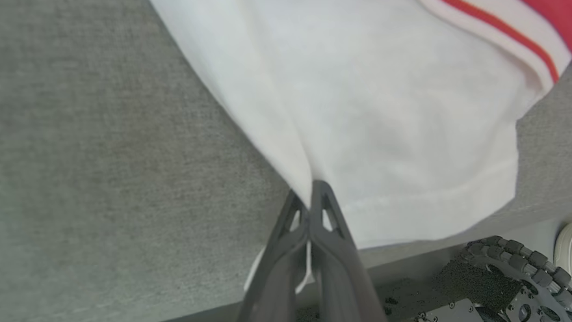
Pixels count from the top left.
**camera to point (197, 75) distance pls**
About 86 millimetres from the camera.

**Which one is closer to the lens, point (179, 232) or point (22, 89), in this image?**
Closer: point (22, 89)

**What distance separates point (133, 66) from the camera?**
Maybe 81 millimetres.

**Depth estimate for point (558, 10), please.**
Looks like 99 millimetres.

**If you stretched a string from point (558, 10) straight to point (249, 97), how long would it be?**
Best guess: 109 millimetres.

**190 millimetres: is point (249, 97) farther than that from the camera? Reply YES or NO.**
NO

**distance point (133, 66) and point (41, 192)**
I get 41 millimetres.

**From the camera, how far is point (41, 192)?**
That's 85 millimetres.

